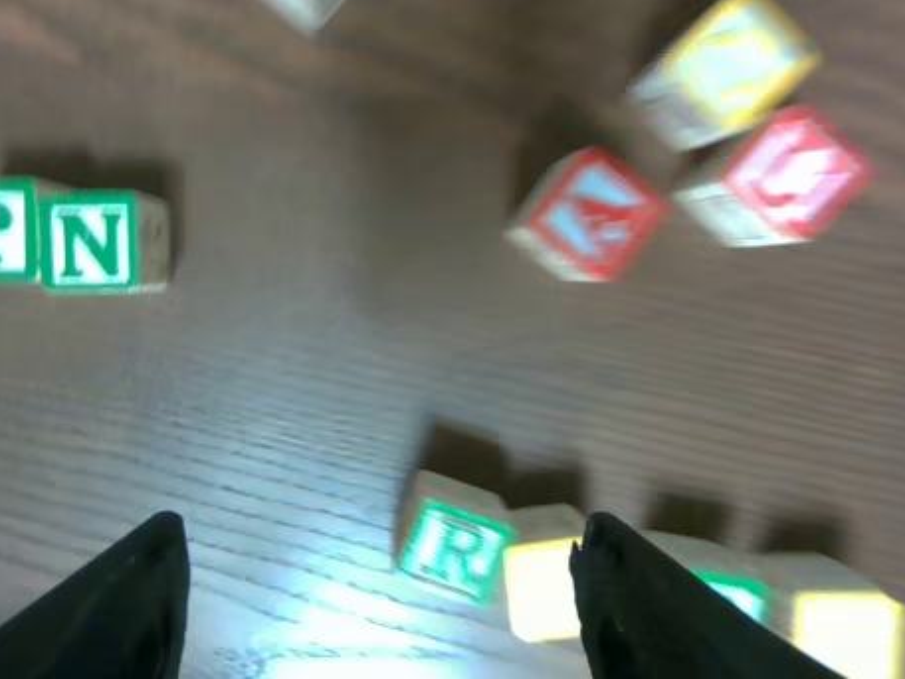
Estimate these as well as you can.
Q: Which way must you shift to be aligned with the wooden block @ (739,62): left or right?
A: right
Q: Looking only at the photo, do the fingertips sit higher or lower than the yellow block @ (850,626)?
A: higher
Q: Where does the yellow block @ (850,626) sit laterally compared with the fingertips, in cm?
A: right 14.8 cm
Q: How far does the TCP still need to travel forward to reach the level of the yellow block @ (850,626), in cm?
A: 6.6 cm
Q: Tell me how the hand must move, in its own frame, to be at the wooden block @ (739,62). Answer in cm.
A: right 10.6 cm, then up 5.9 cm, then forward 13.1 cm
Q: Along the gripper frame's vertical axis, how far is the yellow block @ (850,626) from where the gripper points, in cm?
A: down 10.0 cm
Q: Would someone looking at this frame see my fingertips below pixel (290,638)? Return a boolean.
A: false
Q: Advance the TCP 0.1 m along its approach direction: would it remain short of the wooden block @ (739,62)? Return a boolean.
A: true
